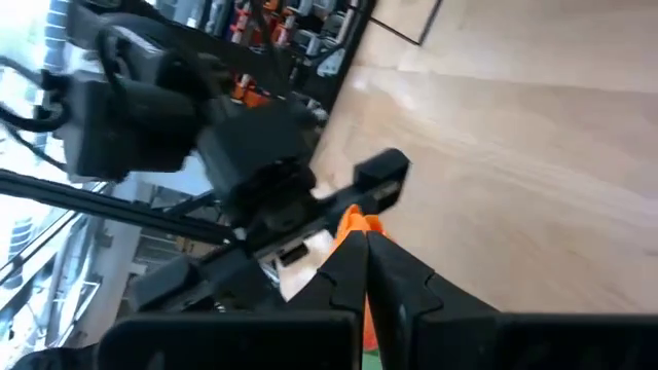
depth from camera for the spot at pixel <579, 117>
20 centimeters
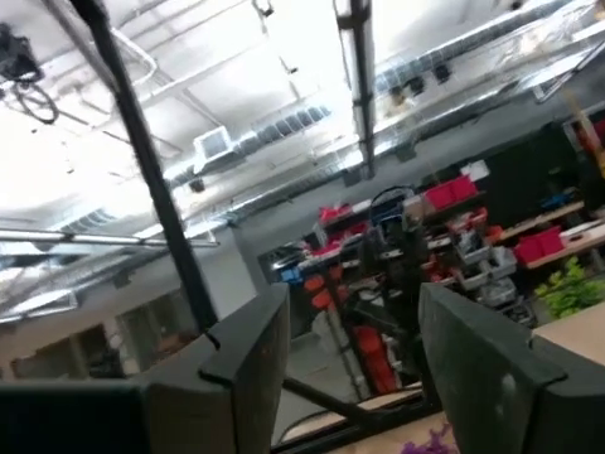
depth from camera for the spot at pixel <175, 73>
349 centimeters
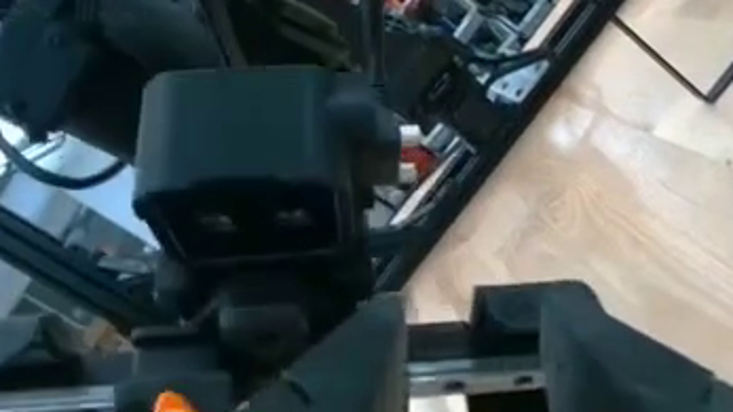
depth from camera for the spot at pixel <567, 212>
50 centimeters
